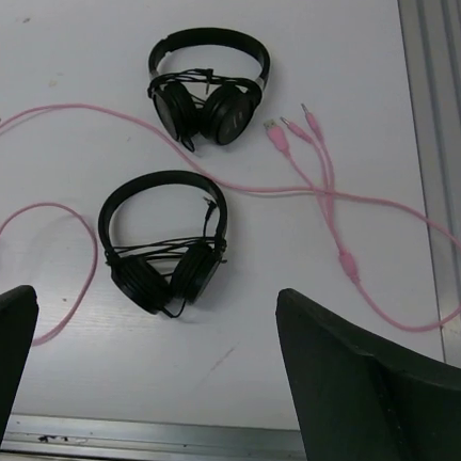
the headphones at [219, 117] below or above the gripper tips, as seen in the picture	Above
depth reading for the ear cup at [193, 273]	43.5 cm
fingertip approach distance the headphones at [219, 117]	33.6 cm
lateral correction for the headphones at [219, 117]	Right
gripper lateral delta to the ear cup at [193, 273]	Right: 2.8 cm
